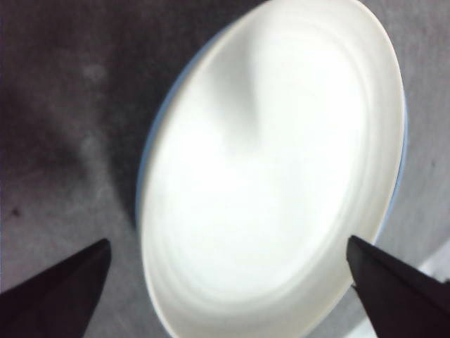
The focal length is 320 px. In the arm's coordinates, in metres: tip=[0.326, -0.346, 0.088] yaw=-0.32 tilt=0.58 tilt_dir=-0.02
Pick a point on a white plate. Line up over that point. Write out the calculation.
White plate: at (274, 176)
Spot straight below the gripper: (182, 211)
Gap right in the picture ≈ 0.063 m
Gap up in the picture ≈ 0.011 m
Picture right, in the arm's axes = (cos(yaw), sin(yaw)) = (cos(-0.32), sin(-0.32)) = (0.949, -0.315)
Picture up, in the arm's axes = (-sin(yaw), cos(yaw)) = (0.315, 0.949)
Move = gap right × picture right + gap up × picture up = 0.063 × (0.949, -0.315) + 0.011 × (0.315, 0.949) = (0.063, -0.009) m
Goal = tip + move = (0.326, -0.346) + (0.063, -0.009) = (0.389, -0.355) m
Length of the move = √(0.063² + (-0.009)²) = 0.064 m
Lined up before moving (within 0.02 m)? 0.064 ≥ 0.02, so no
